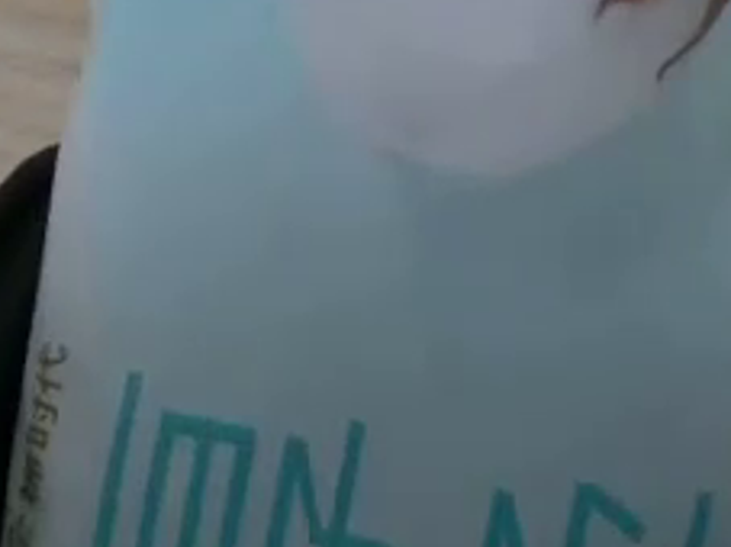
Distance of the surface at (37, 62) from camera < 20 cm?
yes
